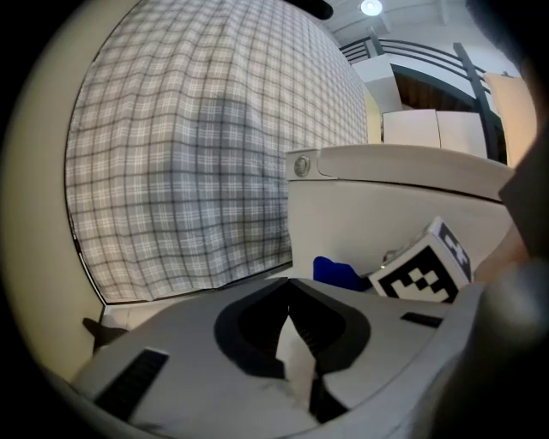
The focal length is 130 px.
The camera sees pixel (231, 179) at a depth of 36.3 centimeters.
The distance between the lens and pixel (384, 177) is 15.3 centimeters.
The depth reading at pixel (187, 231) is 30.3 centimeters.
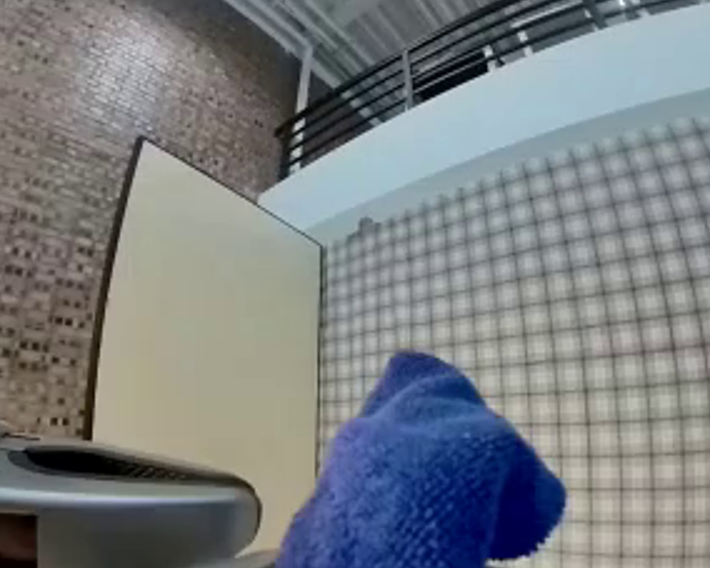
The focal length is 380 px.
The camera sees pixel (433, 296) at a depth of 111.8 centimeters.
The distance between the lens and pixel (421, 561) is 6.0 centimeters.
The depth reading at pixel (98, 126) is 189.7 centimeters.
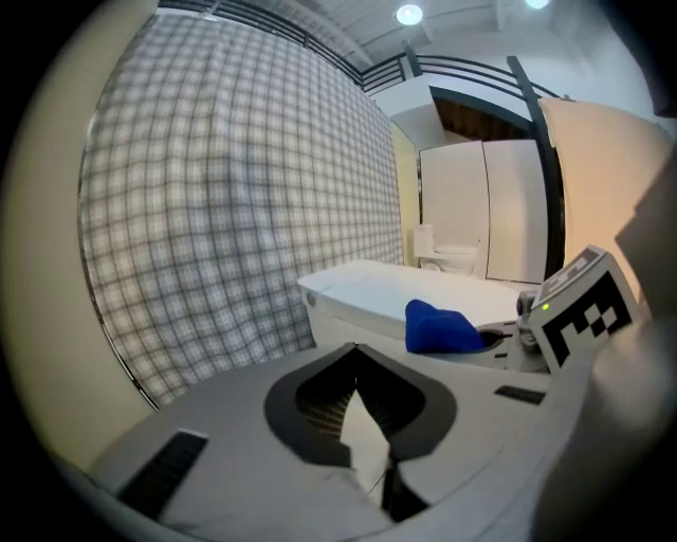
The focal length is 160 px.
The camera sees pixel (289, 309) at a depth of 61.5 centimeters.
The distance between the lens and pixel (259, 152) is 45.2 centimeters.
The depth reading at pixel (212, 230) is 39.2 centimeters.
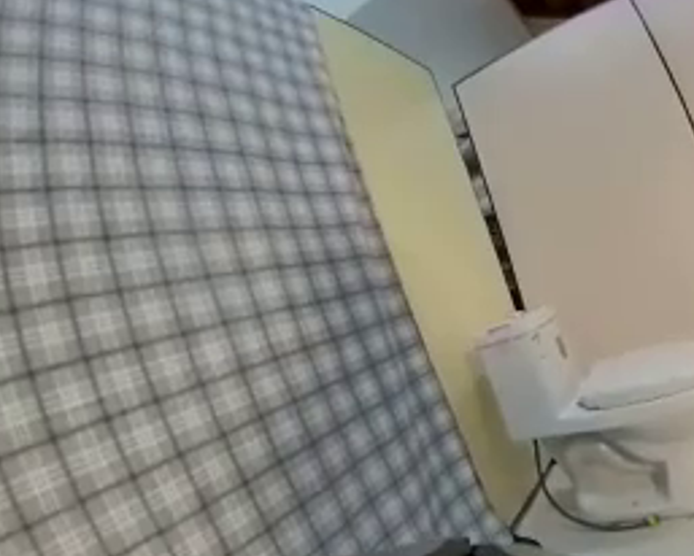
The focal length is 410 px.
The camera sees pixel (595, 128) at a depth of 121.7 centimeters.
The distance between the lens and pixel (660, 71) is 107.4 centimeters.
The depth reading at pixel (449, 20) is 174.9 centimeters.
